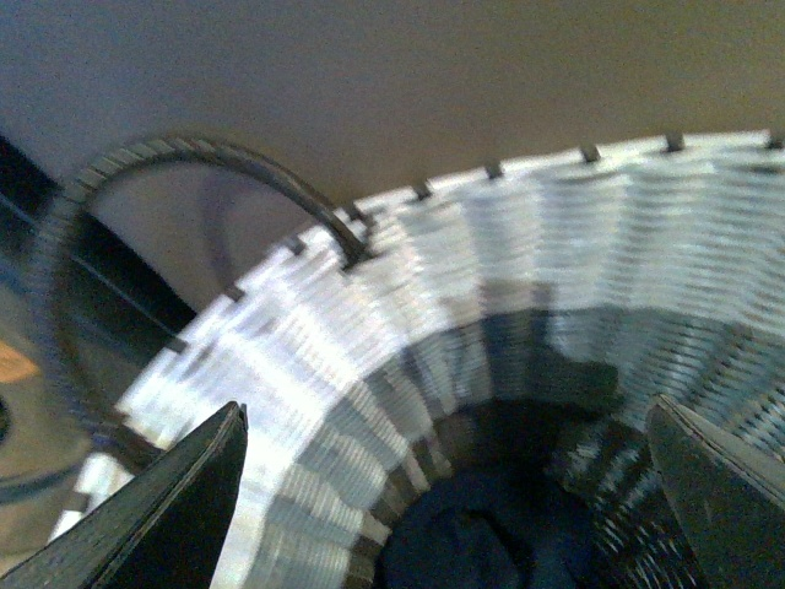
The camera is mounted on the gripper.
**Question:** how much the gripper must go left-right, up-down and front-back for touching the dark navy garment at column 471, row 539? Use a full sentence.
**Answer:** The hand-frame displacement from the fingertips to the dark navy garment is 62 millimetres to the right, 332 millimetres down and 193 millimetres forward.

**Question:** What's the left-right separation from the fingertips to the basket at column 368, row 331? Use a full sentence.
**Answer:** Lining my fingers up with the basket takes a sideways move of 23 millimetres to the left.

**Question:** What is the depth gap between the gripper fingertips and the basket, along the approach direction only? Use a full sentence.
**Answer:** The gripper's remaining advance to be level with the basket is 169 millimetres.

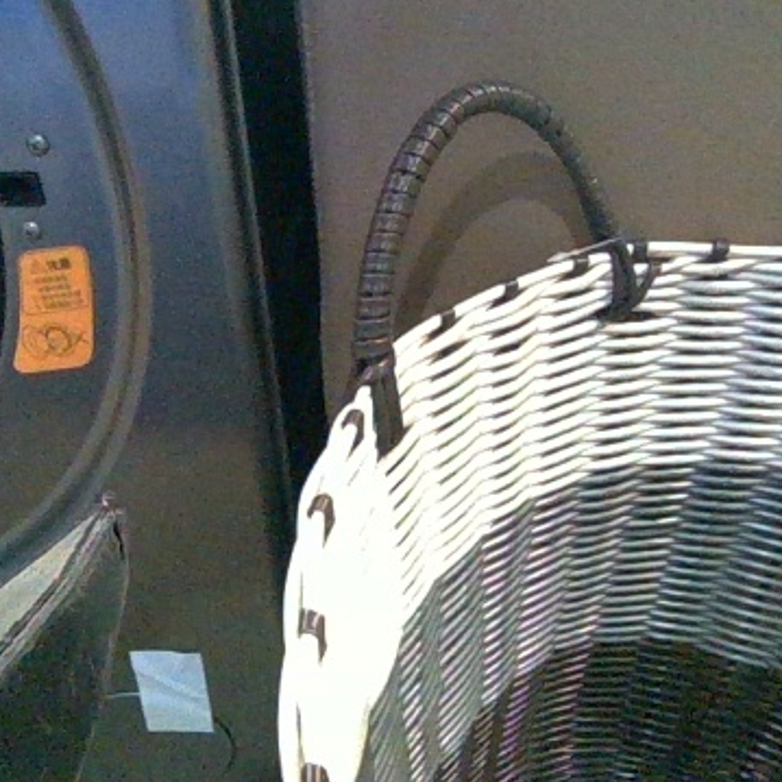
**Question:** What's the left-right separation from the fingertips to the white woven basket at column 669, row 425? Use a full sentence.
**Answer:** Lining my fingers up with the white woven basket at column 669, row 425 takes a sideways move of 124 millimetres to the right.

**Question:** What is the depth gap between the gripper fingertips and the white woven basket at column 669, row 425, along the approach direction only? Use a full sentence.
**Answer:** The gripper's remaining advance to be level with the white woven basket at column 669, row 425 is 255 millimetres.

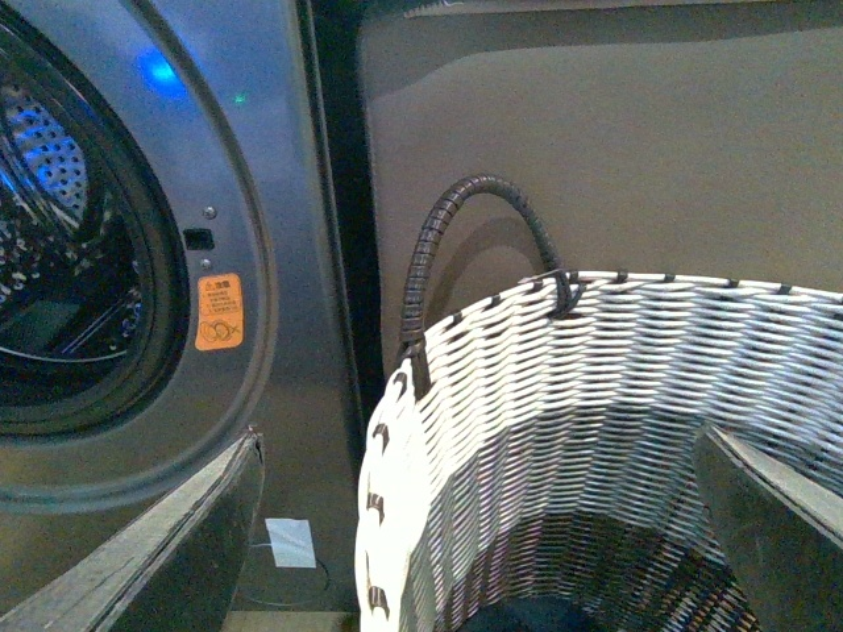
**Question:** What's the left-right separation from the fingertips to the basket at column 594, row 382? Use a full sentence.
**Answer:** Lining my fingers up with the basket at column 594, row 382 takes a sideways move of 126 millimetres to the right.

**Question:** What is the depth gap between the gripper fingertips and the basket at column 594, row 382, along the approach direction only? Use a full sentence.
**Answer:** The gripper's remaining advance to be level with the basket at column 594, row 382 is 255 millimetres.

